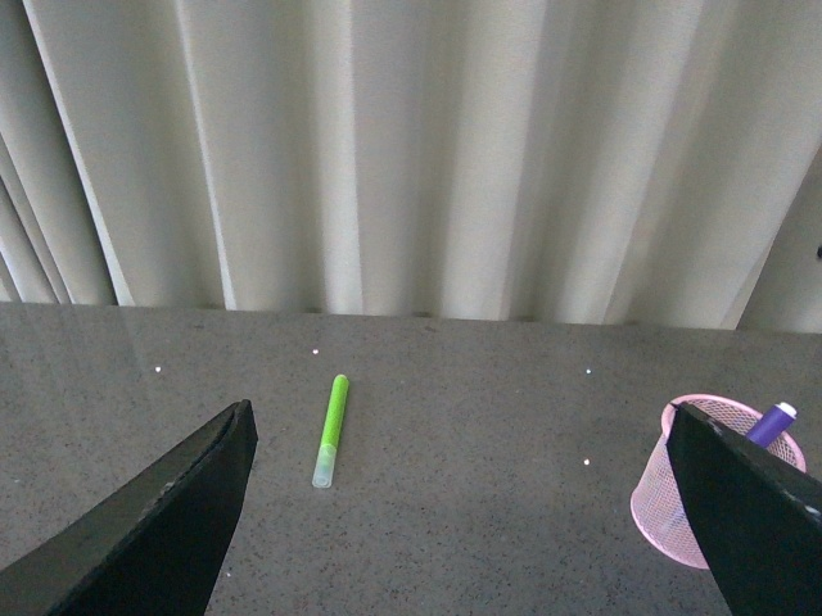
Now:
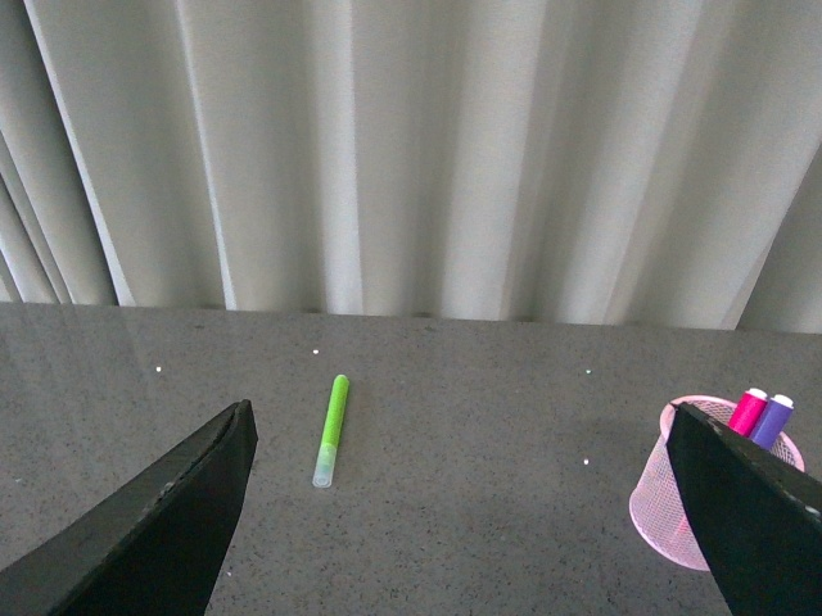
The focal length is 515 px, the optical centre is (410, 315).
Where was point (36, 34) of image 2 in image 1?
[35, 33]
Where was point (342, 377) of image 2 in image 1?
[341, 378]
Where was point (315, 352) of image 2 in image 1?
[314, 352]
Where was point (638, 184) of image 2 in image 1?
[639, 183]
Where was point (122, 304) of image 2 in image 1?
[122, 304]
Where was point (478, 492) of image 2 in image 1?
[478, 492]
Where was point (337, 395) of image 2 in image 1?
[336, 396]
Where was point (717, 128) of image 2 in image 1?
[717, 128]
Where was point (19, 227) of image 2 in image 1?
[19, 227]
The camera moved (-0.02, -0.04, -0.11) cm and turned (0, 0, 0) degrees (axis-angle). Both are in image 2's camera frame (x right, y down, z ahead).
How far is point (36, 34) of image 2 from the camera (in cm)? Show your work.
Match in image 1: (35, 33)
Lens distortion: small
Without the rotation = (35, 33) rotated by (0, 0, 0) degrees = (35, 33)
Disparity in x = 35 - 36 = -1 px, too small to triangulate
Estimated depth ~ 46.4 cm
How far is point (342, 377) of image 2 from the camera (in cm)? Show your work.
Match in image 1: (341, 378)
Lens distortion: small
Without the rotation = (341, 378) rotated by (0, 0, 0) degrees = (341, 378)
Disparity in x = 341 - 342 = -1 px, too small to triangulate
Estimated depth ~ 53.2 cm
